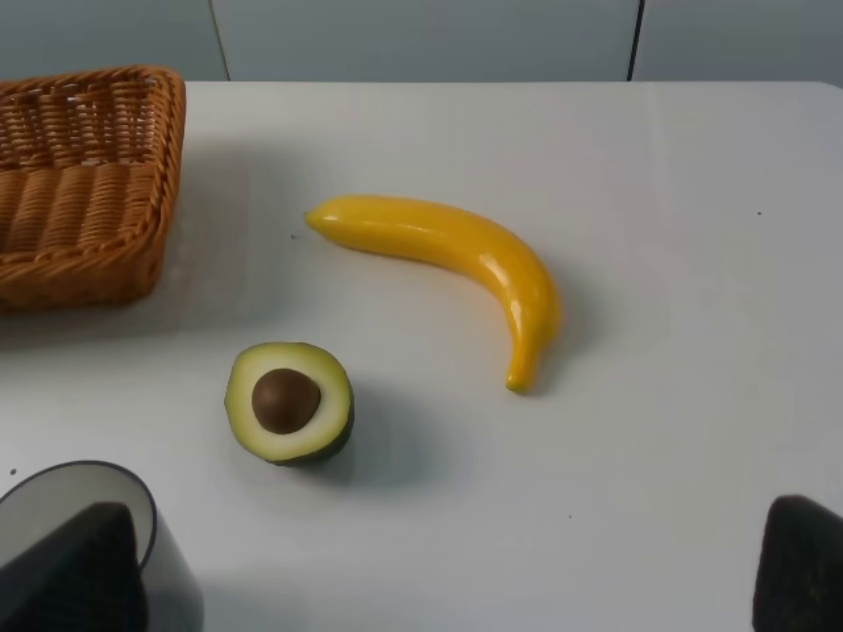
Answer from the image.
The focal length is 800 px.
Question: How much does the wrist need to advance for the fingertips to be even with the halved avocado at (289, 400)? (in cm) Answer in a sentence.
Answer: Along the tool axis, the halved avocado at (289, 400) sits beyond the tool tip by 25.0 cm.

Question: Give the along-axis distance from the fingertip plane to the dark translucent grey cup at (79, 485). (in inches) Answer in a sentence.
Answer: Measured along the approach axis, the fingertips are short of the dark translucent grey cup at (79, 485) by 6.7 in.

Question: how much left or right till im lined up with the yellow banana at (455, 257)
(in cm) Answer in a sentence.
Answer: The horizontal offset in the image from the tool tip to the yellow banana at (455, 257) is 2.8 cm to the right.

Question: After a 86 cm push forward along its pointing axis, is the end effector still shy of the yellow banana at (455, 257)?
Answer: No.

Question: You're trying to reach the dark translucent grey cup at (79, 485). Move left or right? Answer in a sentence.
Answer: To center on the dark translucent grey cup at (79, 485), the arm must translate left.

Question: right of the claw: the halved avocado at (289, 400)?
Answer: No.

